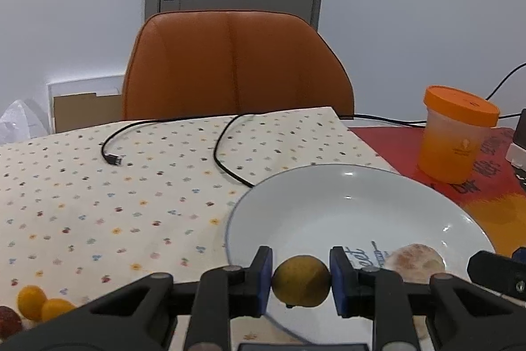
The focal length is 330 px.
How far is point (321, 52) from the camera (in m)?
0.662
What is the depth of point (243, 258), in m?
0.206
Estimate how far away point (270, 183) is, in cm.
27.6
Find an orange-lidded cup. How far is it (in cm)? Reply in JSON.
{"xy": [460, 118], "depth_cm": 34.9}
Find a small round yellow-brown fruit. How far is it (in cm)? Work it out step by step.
Location: (302, 279)
Opposite edges: (301, 255), (301, 306)
Apparent size = 306 - 255 = 51 px
Actual size ≈ 2.1 cm
Distance from the camera = focal length × actual size / apparent size = 330 × 2.1 / 51 = 13.6 cm
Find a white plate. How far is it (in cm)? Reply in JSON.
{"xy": [371, 213], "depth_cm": 30.0}
